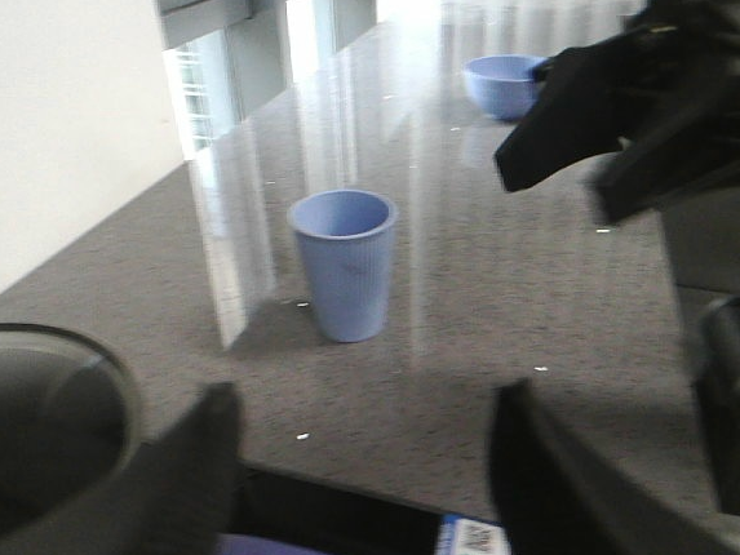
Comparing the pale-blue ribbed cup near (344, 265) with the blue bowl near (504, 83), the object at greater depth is the blue bowl.
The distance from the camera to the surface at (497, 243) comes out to 65.7 cm.
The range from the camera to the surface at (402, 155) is 85.5 cm.
